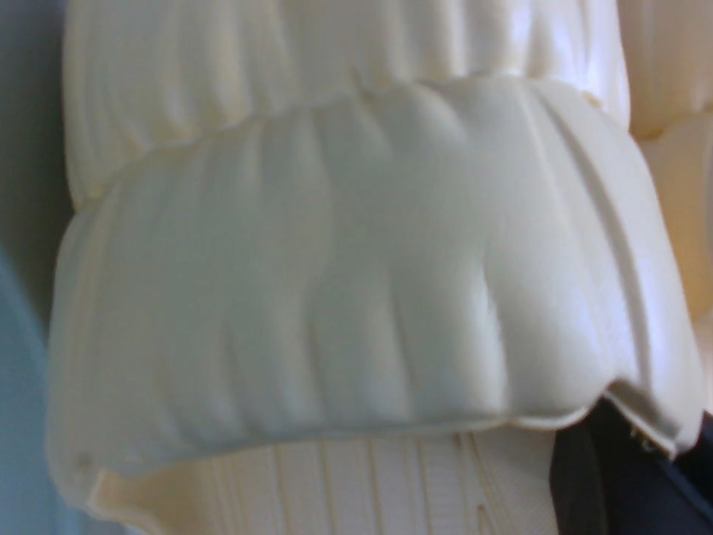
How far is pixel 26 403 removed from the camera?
14.3 cm

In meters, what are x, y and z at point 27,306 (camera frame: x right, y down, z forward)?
(-0.058, 0.007, 0.118)

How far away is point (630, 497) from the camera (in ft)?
0.276

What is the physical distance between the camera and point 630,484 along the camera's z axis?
0.292 ft

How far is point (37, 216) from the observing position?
122mm

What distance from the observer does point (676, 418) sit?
84 mm

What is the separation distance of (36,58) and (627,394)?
0.118 metres

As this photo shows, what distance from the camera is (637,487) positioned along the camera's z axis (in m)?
0.088

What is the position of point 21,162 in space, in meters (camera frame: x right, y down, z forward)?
(-0.060, -0.019, 0.120)

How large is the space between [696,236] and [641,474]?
64 millimetres

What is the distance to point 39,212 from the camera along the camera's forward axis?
0.123 meters

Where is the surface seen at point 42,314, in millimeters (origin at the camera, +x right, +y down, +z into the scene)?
(-56, 8, 120)

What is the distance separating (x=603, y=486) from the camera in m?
0.088

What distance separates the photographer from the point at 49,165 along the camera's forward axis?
0.414ft

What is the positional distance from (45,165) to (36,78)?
0.017 m

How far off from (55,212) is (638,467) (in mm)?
107
